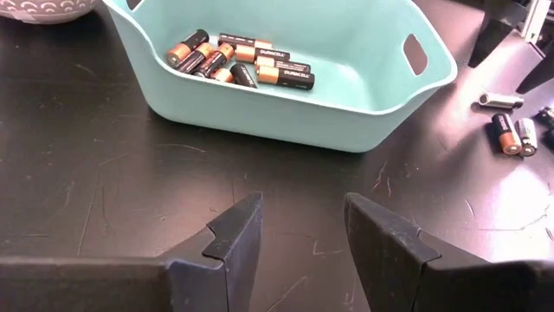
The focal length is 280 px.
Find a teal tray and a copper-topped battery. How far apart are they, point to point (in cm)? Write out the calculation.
Teal tray: at (343, 35), depth ≈ 28.2 cm
Copper-topped battery: at (247, 52), depth ≈ 27.1 cm
Gap across the image ≈ 9.8 cm
Depth gap = 28.2 - 27.1 = 1.1 cm
Distance = sqrt(gap across the image^2 + depth gap^2) = sqrt(9.8^2 + 1.1^2) = 9.9 cm
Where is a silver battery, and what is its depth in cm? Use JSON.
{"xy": [525, 130], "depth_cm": 27.7}
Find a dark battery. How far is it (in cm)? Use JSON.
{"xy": [508, 139], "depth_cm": 26.3}
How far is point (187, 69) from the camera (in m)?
0.241
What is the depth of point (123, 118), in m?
0.221
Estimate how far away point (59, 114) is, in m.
0.213
